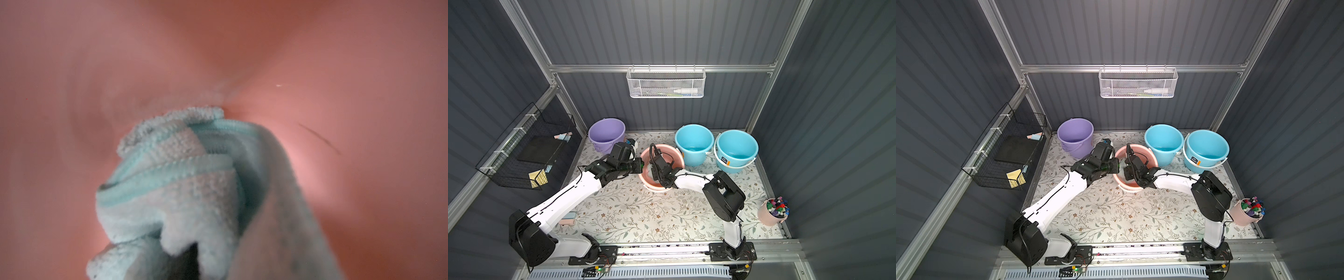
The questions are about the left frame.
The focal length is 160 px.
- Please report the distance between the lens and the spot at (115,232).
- It's roughly 7.0 cm from the lens.
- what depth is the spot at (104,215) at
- The depth is 7.0 cm.
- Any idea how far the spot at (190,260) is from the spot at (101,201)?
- Roughly 4.7 cm.
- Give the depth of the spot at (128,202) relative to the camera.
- 6.8 cm or so.
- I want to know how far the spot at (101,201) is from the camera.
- Close to 7.0 cm.
